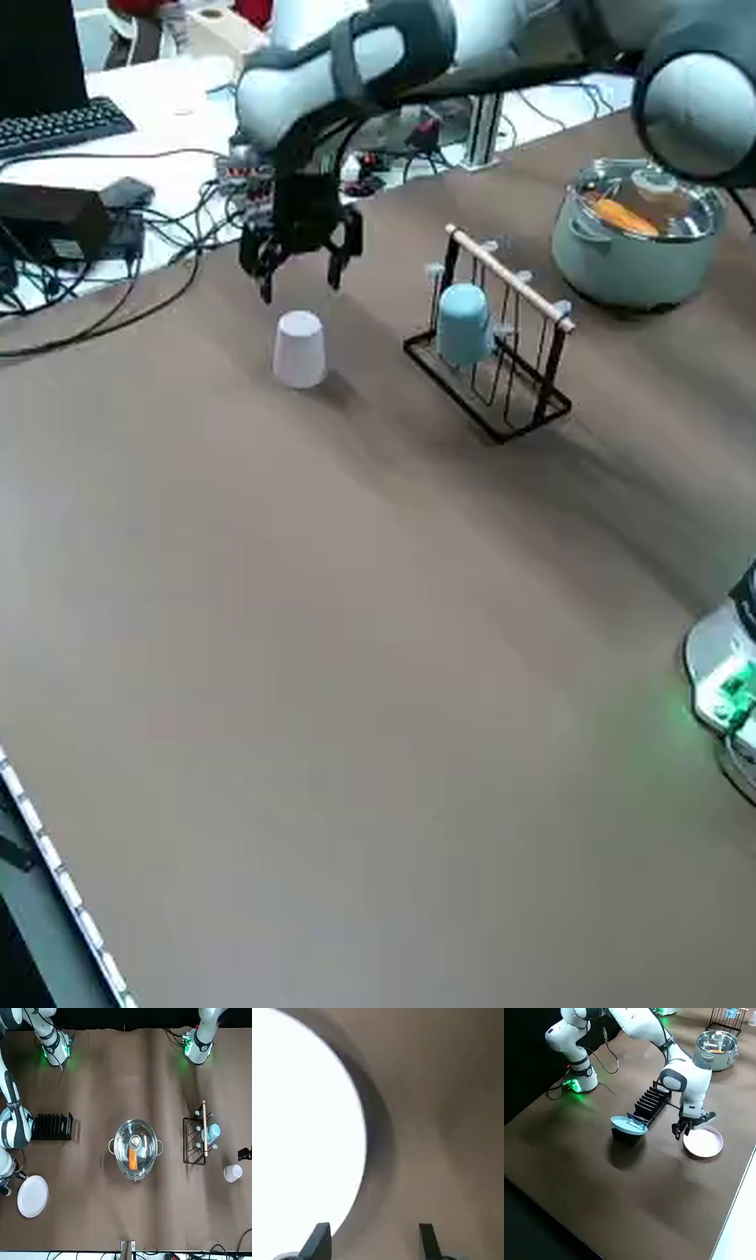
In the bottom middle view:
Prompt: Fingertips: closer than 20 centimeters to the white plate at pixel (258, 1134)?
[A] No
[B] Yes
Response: [B] Yes

